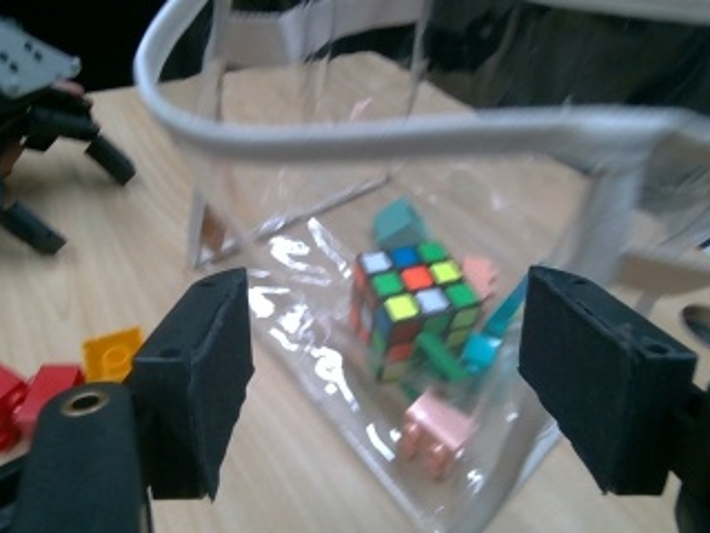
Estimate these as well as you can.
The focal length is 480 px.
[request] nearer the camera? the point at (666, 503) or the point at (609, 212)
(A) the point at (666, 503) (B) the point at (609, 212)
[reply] B
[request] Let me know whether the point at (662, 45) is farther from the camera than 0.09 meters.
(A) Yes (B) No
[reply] A
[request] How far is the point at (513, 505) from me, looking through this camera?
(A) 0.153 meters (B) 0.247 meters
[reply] B
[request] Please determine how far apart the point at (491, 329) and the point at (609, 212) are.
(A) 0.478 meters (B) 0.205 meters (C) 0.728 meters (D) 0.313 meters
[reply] B
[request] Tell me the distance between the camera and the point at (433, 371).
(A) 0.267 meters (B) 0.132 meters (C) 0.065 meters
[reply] A
